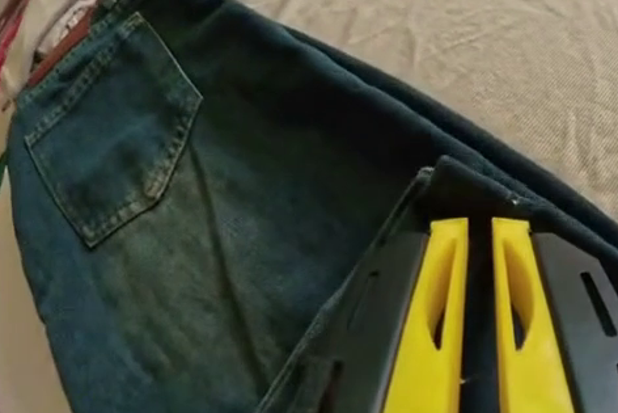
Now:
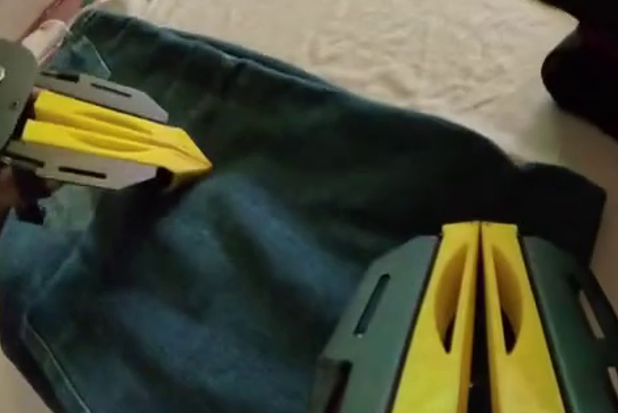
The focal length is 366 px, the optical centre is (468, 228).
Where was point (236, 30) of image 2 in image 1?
[426, 72]
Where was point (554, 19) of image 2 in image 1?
out of view
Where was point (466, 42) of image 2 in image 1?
out of view
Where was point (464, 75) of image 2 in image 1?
out of view
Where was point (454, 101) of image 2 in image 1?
out of view
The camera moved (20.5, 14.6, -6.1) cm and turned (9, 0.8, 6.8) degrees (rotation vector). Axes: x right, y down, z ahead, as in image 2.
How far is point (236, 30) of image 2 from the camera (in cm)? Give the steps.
Same point in image 1: (426, 72)
Lens distortion: too large to triangulate
Estimated depth ≈ 31.3 cm
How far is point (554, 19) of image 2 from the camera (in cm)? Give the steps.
Same point in image 1: out of view, so can't triangulate
Estimated depth ≈ 30.0 cm
